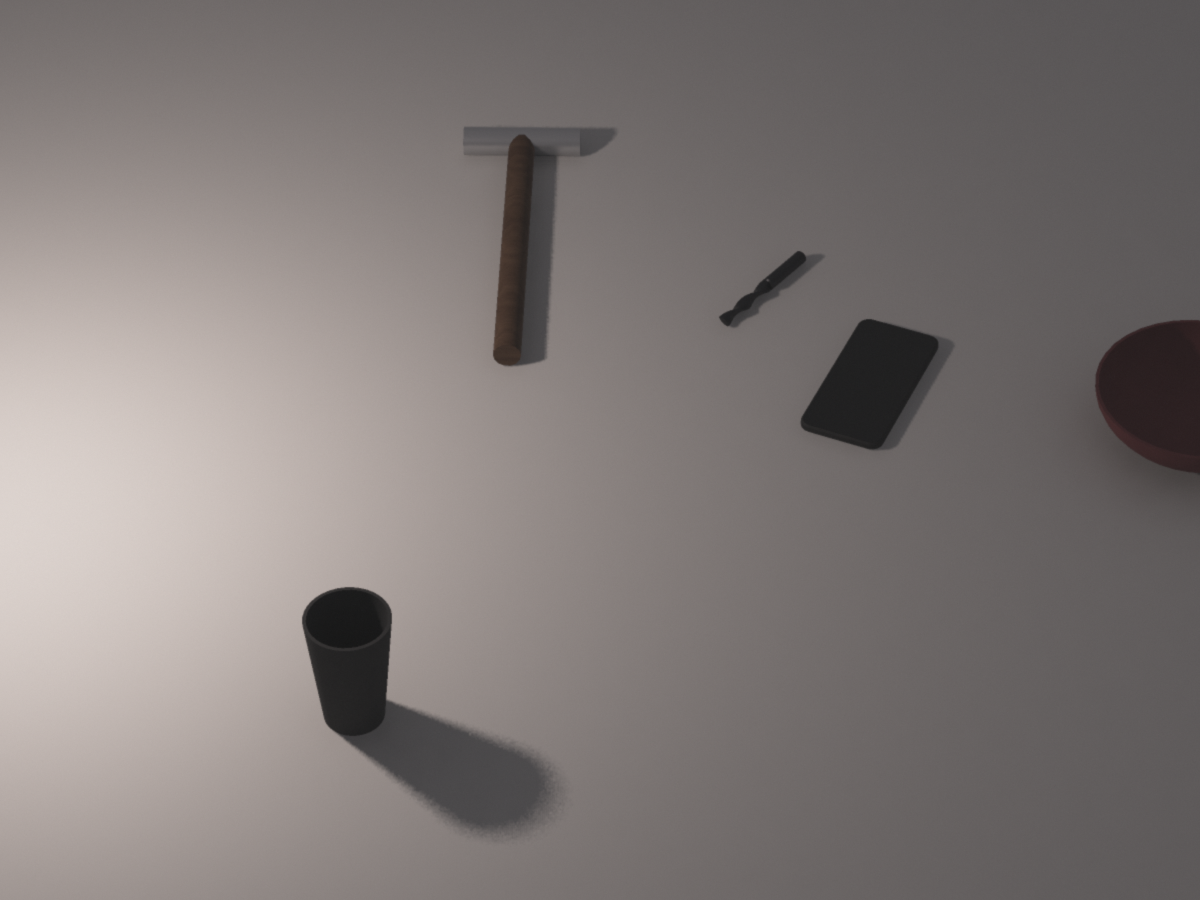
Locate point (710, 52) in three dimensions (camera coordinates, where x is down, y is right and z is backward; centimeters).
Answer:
(-38.9, 10.8, -368.1)

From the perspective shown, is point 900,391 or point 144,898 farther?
point 900,391

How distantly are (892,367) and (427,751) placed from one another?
23.61 inches

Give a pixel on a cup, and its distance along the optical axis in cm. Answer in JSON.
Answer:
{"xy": [349, 657], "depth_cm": 293.7}

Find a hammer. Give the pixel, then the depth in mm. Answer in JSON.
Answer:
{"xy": [516, 216], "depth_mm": 3456}

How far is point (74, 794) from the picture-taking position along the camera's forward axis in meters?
2.97

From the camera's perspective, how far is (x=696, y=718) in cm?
302.2

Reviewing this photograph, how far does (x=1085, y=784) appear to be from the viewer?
2966 millimetres

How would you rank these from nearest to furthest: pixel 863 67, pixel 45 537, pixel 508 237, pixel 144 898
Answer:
1. pixel 144 898
2. pixel 45 537
3. pixel 508 237
4. pixel 863 67

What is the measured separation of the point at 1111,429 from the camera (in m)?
3.23

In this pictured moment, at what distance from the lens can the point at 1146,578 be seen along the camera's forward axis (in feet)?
10.29

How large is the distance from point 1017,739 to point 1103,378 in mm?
407

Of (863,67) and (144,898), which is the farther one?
(863,67)

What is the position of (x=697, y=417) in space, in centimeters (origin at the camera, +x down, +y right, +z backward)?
(-2.8, 8.5, -328.9)

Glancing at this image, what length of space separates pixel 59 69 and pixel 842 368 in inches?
34.36

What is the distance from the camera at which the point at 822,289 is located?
11.203ft

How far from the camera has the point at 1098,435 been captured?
3266 mm

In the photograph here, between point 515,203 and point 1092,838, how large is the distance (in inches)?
35.02

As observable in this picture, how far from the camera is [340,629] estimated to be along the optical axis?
118.26 inches
